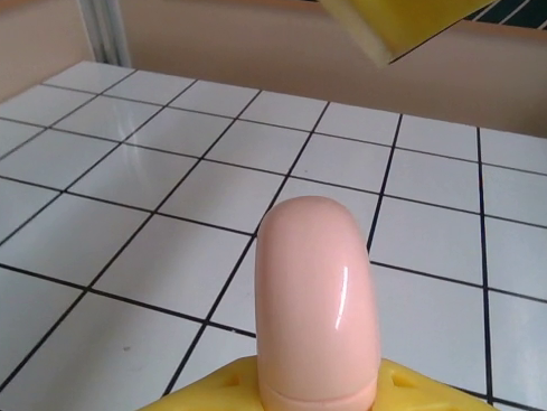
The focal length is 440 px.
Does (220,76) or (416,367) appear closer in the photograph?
(416,367)

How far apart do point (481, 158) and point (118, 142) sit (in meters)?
0.422

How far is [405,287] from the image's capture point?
348mm

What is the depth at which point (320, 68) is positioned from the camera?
661mm

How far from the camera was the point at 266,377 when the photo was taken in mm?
68

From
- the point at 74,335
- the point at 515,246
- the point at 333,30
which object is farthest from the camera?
the point at 333,30

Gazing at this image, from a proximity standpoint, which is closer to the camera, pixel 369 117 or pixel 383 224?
pixel 383 224

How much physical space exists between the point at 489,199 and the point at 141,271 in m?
0.342

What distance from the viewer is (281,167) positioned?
0.485 m

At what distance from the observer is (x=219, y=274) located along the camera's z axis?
360 mm

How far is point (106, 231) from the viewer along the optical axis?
402 millimetres

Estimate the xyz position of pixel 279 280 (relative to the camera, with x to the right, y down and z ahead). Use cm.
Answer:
(0.1, 1.2, 6.8)

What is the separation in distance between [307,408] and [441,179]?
44.6 cm

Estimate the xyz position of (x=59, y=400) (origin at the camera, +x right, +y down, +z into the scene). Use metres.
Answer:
(-0.132, 0.121, 0.276)

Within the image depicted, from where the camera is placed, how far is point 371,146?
0.522 metres

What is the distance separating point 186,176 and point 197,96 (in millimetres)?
193

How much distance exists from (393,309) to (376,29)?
28.5 cm

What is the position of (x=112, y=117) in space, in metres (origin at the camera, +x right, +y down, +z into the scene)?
(-0.201, -0.110, 0.572)

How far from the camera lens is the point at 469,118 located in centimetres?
62.5

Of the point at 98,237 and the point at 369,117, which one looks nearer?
the point at 98,237

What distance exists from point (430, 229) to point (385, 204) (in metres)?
0.052

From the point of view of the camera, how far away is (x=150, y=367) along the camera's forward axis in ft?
0.964

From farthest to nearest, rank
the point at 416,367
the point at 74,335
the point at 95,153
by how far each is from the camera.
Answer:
the point at 95,153 → the point at 74,335 → the point at 416,367
